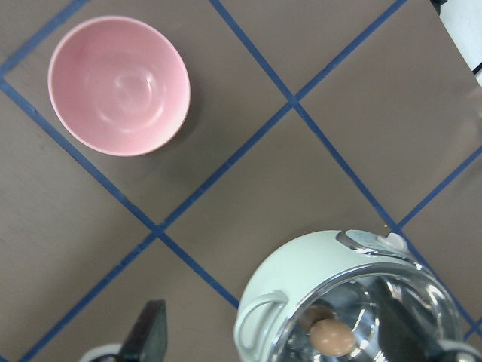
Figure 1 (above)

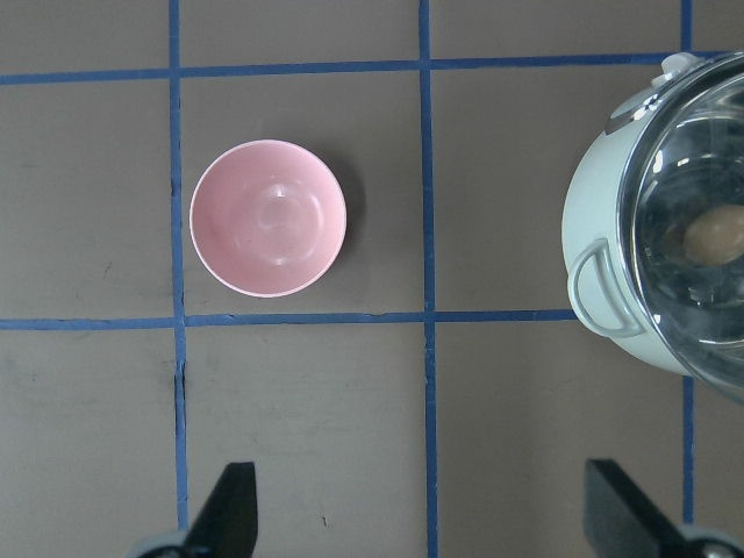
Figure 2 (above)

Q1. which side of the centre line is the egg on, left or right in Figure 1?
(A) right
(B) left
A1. A

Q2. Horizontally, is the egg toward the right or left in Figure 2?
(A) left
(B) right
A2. B

